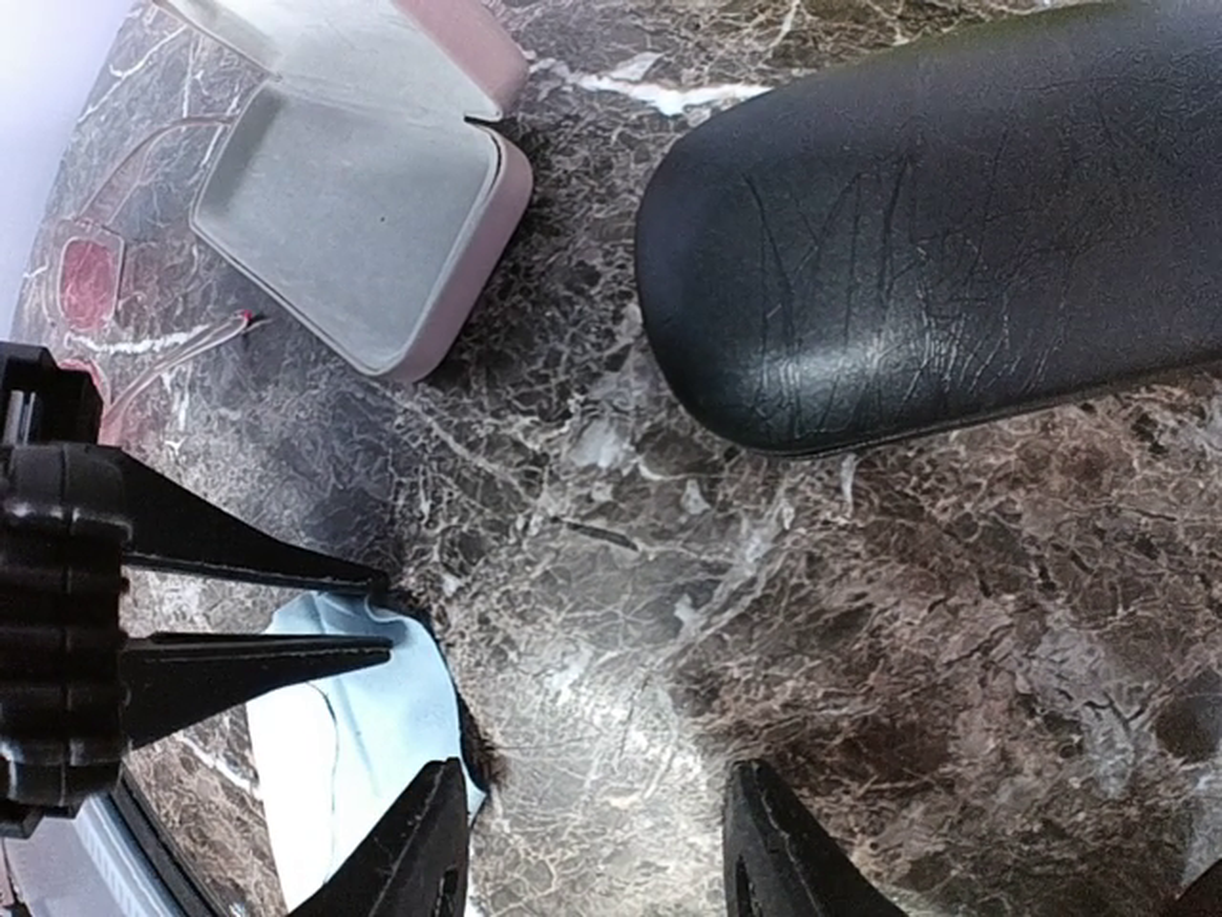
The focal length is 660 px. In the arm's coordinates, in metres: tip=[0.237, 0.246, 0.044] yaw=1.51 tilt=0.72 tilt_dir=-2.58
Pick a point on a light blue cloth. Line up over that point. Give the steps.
Light blue cloth: at (340, 744)
Spot straight below the gripper: (677, 732)
Error right in the picture ≈ -0.105 m
Error up in the picture ≈ -0.021 m
Picture right, in the arm's axes = (cos(yaw), sin(yaw)) = (cos(1.51), sin(1.51)) = (0.061, 0.998)
Picture up, in the arm's axes = (-sin(yaw), cos(yaw)) = (-0.998, 0.061)
Move = error right × picture right + error up × picture up = -0.105 × (0.061, 0.998) + (-0.021) × (-0.998, 0.061) = (0.015, -0.106) m
New position = tip + move = (0.237, 0.246) + (0.015, -0.106) = (0.252, 0.140) m
Distance to move = √(0.015² + (-0.106)²) = 0.107 m
Lined up before the move (within 0.02 m)? 0.107 ≥ 0.02, so no
